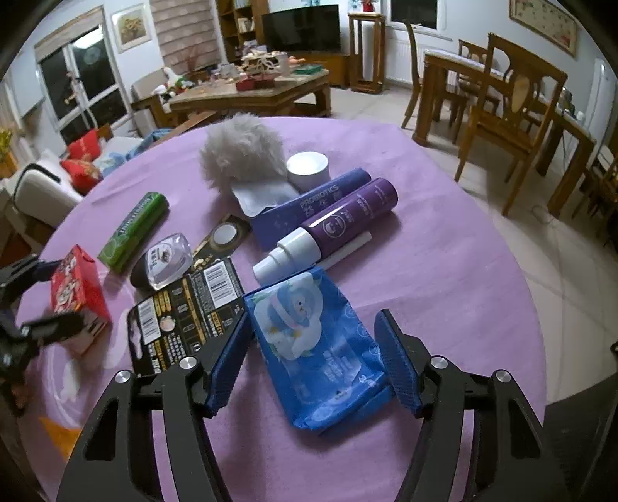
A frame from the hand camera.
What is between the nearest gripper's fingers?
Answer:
a blue plastic packet
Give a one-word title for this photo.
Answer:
Clutter
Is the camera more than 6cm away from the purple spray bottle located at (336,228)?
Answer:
yes
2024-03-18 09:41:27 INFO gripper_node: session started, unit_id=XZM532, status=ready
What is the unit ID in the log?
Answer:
The unit ID is XZM532.
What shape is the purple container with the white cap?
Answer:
It is a cylinder.
